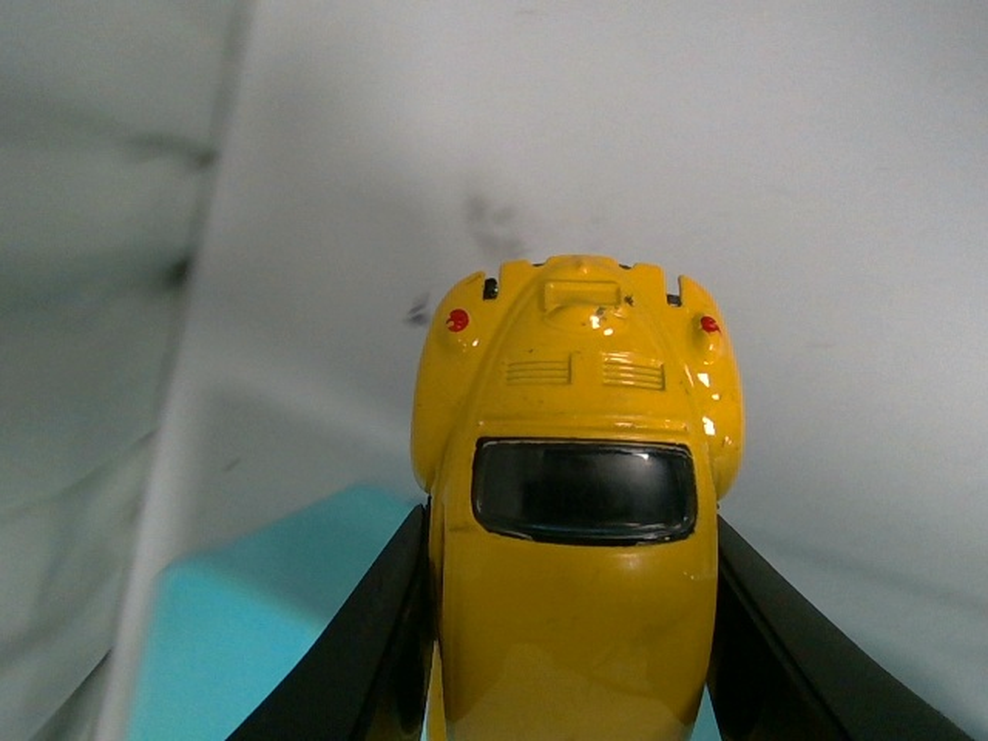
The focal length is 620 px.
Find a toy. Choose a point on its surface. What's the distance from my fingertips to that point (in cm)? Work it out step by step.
Where the fingertips would meet: at (547, 509), depth: about 10.2 cm
Toy: at (578, 425), depth: about 7.5 cm
Forward = object depth - fingertip depth = 7.5 - 10.2 = -2.7 cm
Right of the fingertips: about 0.1 cm
Down from the fingertips: about -1.6 cm
Distance = sqrt(forward^2 + right^2 + down^2) = sqrt((-2.7)^2 + 0.1^2 + (-1.6)^2) = 3.1 cm
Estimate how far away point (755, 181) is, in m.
0.227
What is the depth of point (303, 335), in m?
0.277
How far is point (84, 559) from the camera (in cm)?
26.6
